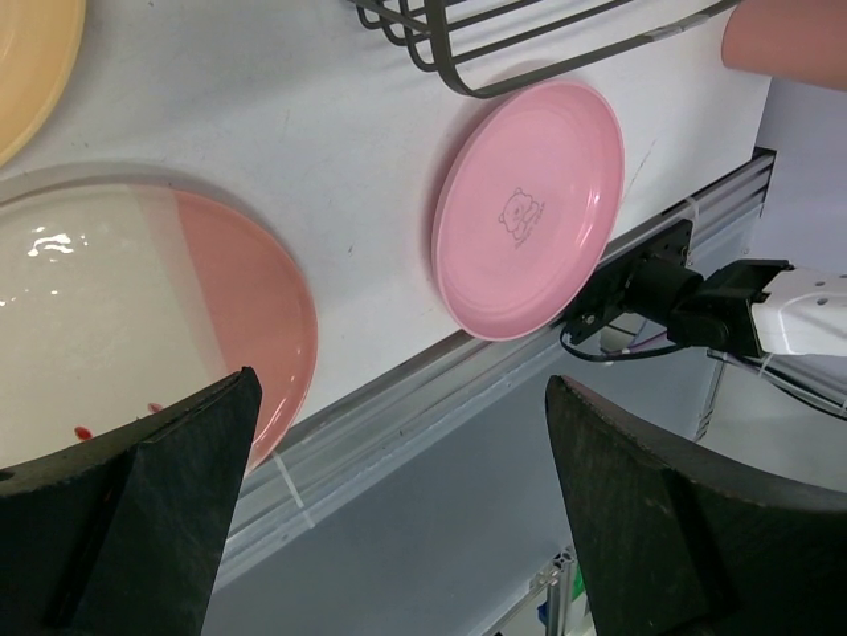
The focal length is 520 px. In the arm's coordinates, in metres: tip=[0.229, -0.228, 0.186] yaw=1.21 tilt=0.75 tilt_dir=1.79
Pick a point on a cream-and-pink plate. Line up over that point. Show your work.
Cream-and-pink plate: at (142, 292)
Where the gripper would land: (215, 230)
Error right in the image ≈ -0.039 m
Error up in the image ≈ -0.027 m
Image right, in the arm's axes = (cos(yaw), sin(yaw)) = (cos(1.21), sin(1.21)) = (0.353, 0.936)
Image up, in the arm's axes = (-sin(yaw), cos(yaw)) = (-0.936, 0.353)
Move = error right × image right + error up × image up = -0.039 × (0.353, 0.936) + (-0.027) × (-0.936, 0.353) = (0.012, -0.046) m
New position = tip + move = (0.229, -0.228) + (0.012, -0.046) = (0.241, -0.274) m
Distance to move = √(0.012² + (-0.046)²) = 0.048 m
Lined up before the move (within 0.02 m)? 0.048 ≥ 0.02, so no
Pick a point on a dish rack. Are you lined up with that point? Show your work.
Dish rack: at (430, 27)
Where the gripper would land: (215, 230)
Error right in the image ≈ 0.061 m
Error up in the image ≈ 0.091 m
Image right, in the arm's axes = (cos(yaw), sin(yaw)) = (cos(1.21), sin(1.21)) = (0.353, 0.936)
Image up, in the arm's axes = (-sin(yaw), cos(yaw)) = (-0.936, 0.353)
Move = error right × image right + error up × image up = 0.061 × (0.353, 0.936) + 0.091 × (-0.936, 0.353) = (-0.064, 0.089) m
New position = tip + move = (0.229, -0.228) + (-0.064, 0.089) = (0.165, -0.139) m
Distance to move = √((-0.064)² + 0.089²) = 0.110 m
Lined up (within 0.02 m)? 0.110 ≥ 0.02, so no
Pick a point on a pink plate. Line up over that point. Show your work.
Pink plate: at (531, 195)
Where the gripper would land: (215, 230)
Error right in the image ≈ 0.245 m
Error up in the image ≈ -0.021 m (as if seen from straight overhead; perspective puts the point's pixel above the landing spot)
Image right, in the arm's axes = (cos(yaw), sin(yaw)) = (cos(1.21), sin(1.21)) = (0.353, 0.936)
Image up, in the arm's axes = (-sin(yaw), cos(yaw)) = (-0.936, 0.353)
Move = error right × image right + error up × image up = 0.245 × (0.353, 0.936) + (-0.021) × (-0.936, 0.353) = (0.106, 0.222) m
New position = tip + move = (0.229, -0.228) + (0.106, 0.222) = (0.335, -0.006) m
Distance to move = √(0.106² + 0.222²) = 0.246 m
Lined up before the move (within 0.02 m)? 0.246 ≥ 0.02, so no
